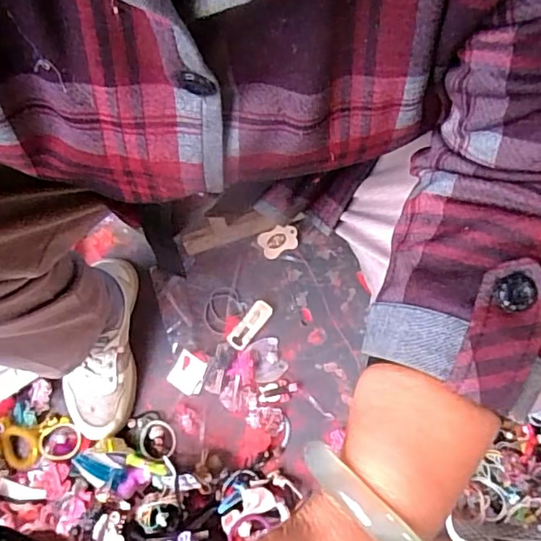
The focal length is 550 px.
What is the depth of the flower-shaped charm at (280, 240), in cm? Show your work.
Edge pixels: (258, 247), (297, 228)
Actual span ≈ 6.4 cm
Span in pixels = √((297 - 258)² + (247 - 228)²) = 43 px
Distance = focal length · actual span / span in pixels = 550 · 6.4 / 43 = 81.9 cm
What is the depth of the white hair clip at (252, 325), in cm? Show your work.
Edge pixels: (267, 303), (231, 347)
Actual span ≈ 8.1 cm
Span in pixels = √((267 - 231)² + (347 - 303)²) = 57 px
Distance = focal length · actual span / span in pixels = 550 · 8.1 / 57 = 78.2 cm
